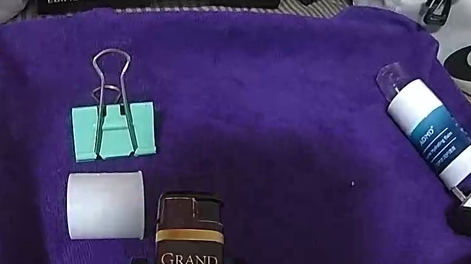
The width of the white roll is 3.1 cm.
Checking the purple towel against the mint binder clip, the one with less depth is the mint binder clip.
